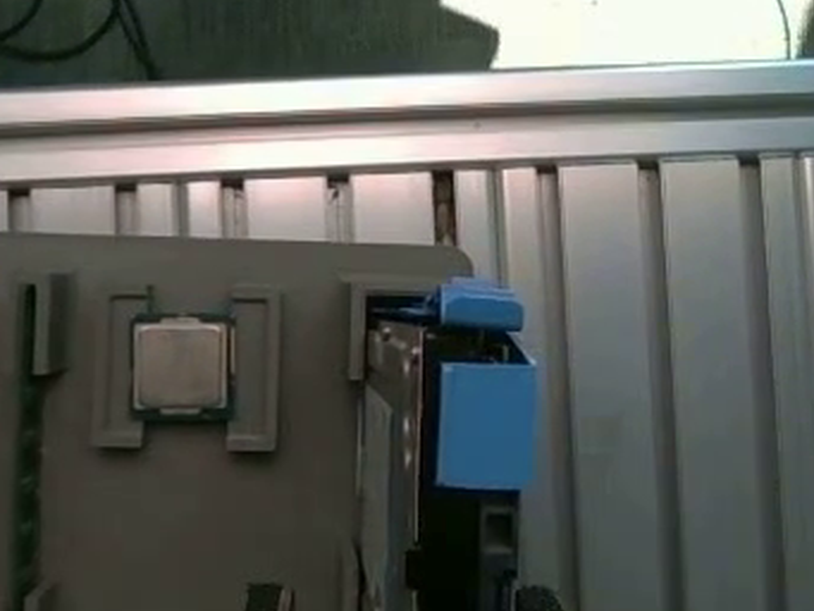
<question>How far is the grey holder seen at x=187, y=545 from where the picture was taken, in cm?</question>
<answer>Estimated at 34.1 cm.</answer>
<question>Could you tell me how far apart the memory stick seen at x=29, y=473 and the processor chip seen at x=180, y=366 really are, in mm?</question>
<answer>It's about 64 mm.</answer>
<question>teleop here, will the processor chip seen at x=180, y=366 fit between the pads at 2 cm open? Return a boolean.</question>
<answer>false</answer>
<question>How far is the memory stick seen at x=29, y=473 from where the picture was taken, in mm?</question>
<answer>Estimated at 328 mm.</answer>
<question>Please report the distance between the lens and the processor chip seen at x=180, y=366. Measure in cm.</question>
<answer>I'd estimate 33.3 cm.</answer>
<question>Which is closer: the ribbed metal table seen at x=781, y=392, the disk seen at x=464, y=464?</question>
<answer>Pretty sure it's the disk.</answer>
